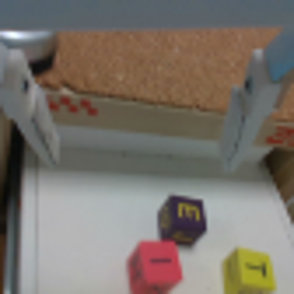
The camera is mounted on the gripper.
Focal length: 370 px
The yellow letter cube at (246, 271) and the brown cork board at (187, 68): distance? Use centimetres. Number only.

19.7

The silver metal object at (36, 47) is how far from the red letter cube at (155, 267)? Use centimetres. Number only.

19.3

